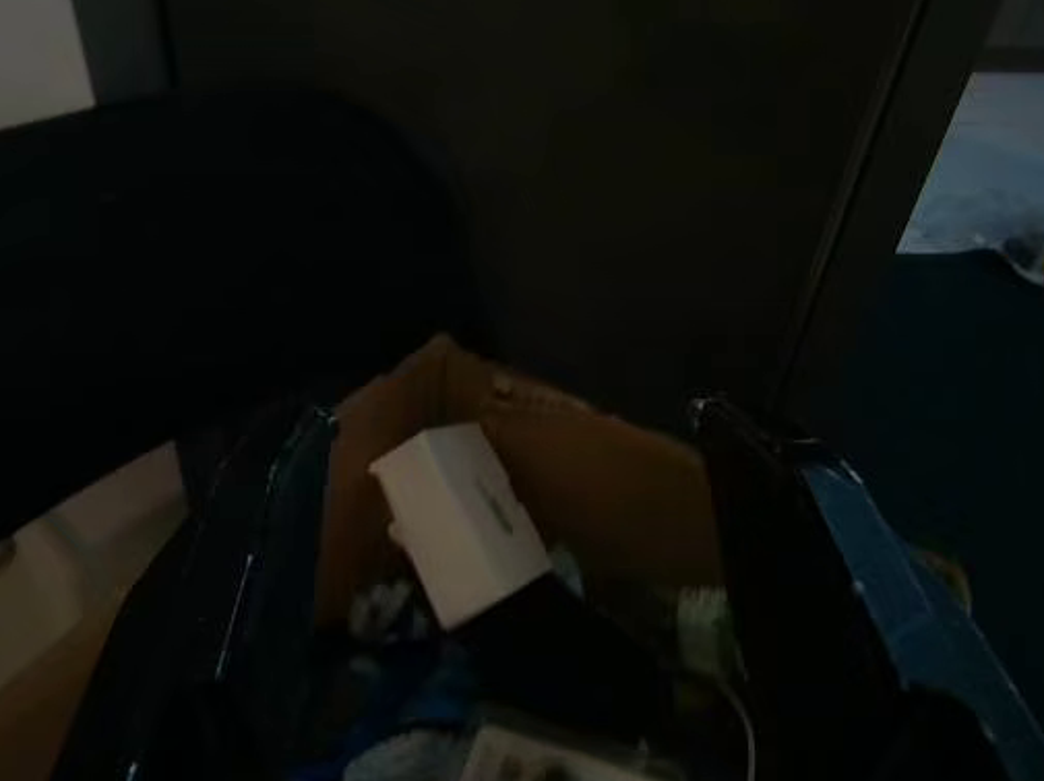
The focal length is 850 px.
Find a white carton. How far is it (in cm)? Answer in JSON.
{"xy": [464, 523], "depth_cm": 48.7}
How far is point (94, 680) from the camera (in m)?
0.069
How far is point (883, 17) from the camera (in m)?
0.571
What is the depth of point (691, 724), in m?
0.438
